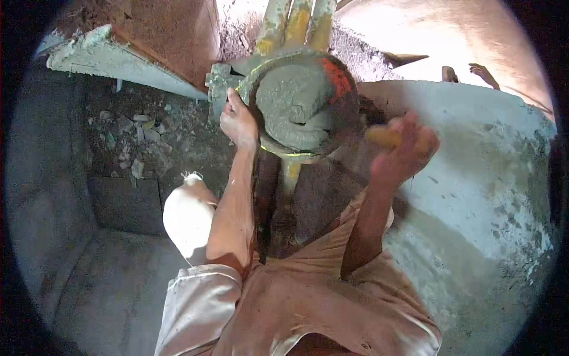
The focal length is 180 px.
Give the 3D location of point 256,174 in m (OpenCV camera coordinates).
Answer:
(-0.101, -0.026, 0.653)

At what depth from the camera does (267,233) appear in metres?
0.68

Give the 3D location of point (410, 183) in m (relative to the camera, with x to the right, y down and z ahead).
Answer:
(0.511, 0.008, 0.611)

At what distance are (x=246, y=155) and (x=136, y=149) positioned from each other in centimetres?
195.9

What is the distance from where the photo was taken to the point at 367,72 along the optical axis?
1974 mm

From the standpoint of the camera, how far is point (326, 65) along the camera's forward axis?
39.1 centimetres

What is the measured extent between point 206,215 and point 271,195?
40.8 cm

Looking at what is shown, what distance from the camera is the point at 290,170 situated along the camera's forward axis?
66.7cm

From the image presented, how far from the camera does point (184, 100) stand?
153.9 centimetres

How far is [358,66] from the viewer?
6.232ft

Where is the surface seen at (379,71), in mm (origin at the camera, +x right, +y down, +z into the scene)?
(1380, -1586, 2018)

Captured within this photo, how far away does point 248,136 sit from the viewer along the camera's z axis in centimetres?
36.1

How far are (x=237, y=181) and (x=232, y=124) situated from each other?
12.6cm

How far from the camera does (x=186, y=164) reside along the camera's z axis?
1.88m

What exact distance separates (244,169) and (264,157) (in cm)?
30.6

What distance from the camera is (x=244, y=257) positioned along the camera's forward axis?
269mm
